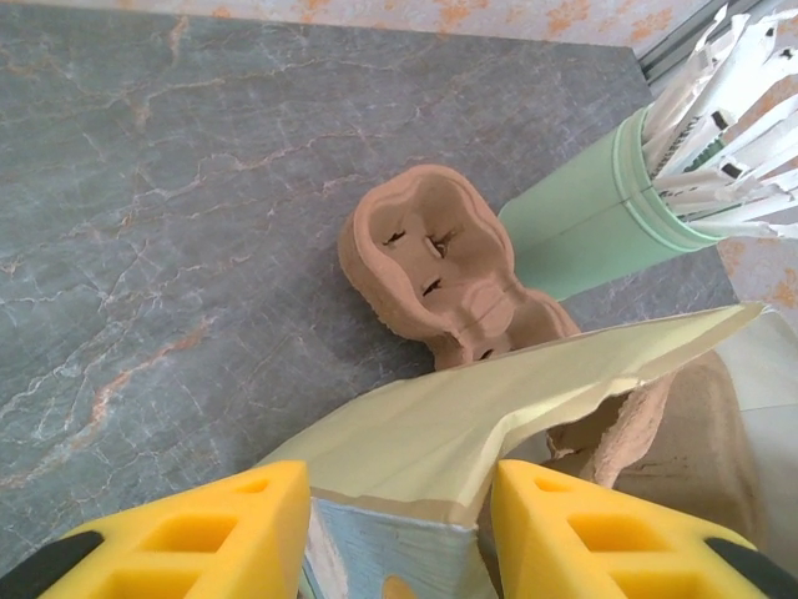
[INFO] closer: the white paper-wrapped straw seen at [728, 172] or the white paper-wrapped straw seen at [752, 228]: white paper-wrapped straw seen at [728, 172]
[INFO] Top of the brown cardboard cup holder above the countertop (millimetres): 82
